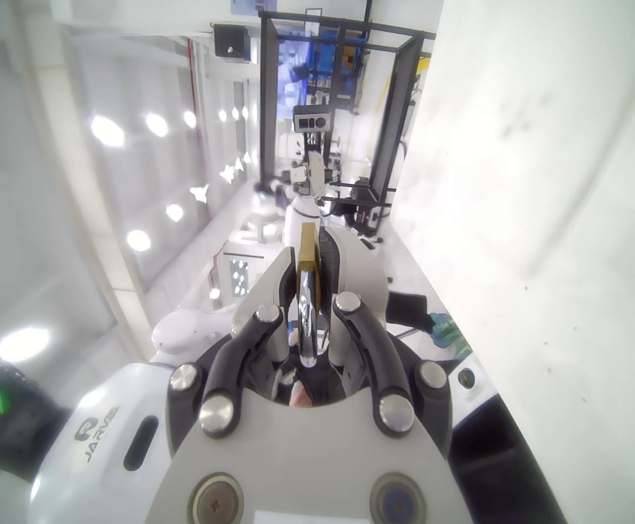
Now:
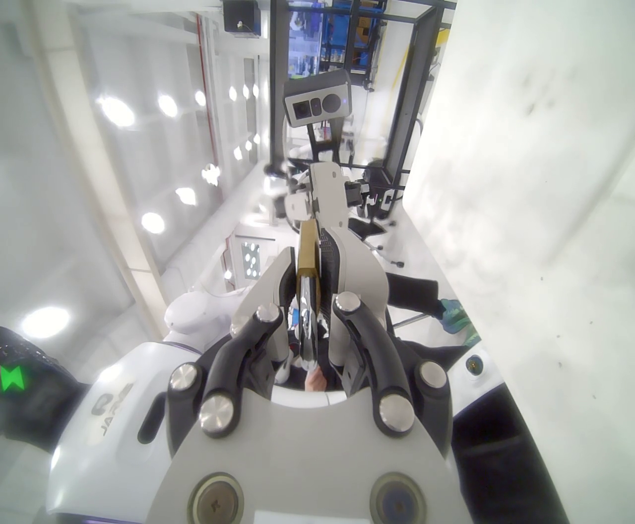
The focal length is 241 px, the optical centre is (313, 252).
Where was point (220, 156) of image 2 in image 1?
[209, 174]
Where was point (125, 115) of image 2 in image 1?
[114, 134]
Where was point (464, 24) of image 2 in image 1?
[443, 53]
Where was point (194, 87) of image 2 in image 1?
[184, 108]
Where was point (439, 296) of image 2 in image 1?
[428, 311]
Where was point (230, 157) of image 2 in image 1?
[219, 176]
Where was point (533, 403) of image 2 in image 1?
[526, 409]
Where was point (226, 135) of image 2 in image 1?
[216, 154]
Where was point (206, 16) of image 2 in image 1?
[197, 40]
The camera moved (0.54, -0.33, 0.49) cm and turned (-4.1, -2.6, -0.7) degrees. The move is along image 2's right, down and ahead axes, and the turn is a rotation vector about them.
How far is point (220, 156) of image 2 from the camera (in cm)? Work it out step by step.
In image 1: (209, 174)
Lens distortion: small
Without the rotation = (209, 174) rotated by (4.1, 2.6, 0.7) degrees = (220, 155)
Disparity in y = 155 - 156 = -1 px, too small to triangulate
Depth by eye: about 487.9 cm
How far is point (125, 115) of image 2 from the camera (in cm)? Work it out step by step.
In image 1: (114, 134)
Lens distortion: too large to triangulate
Depth by eye: about 313.0 cm
